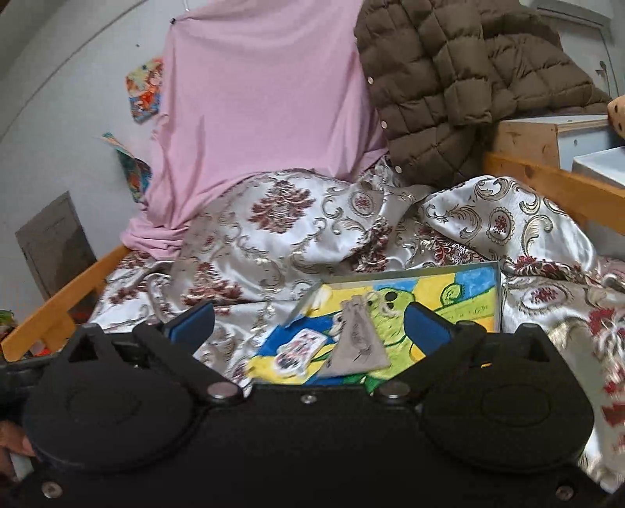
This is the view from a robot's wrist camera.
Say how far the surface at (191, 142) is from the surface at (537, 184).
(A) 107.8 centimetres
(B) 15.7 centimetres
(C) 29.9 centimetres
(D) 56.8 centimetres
(A)
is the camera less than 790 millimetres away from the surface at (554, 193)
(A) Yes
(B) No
(A)
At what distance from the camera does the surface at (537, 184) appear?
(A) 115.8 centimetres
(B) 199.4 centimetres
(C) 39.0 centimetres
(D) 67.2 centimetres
(C)
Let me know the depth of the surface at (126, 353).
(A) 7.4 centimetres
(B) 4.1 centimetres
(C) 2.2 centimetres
(A)
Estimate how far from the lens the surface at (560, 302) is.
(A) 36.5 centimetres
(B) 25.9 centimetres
(B)
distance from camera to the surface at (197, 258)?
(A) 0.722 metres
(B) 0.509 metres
(A)
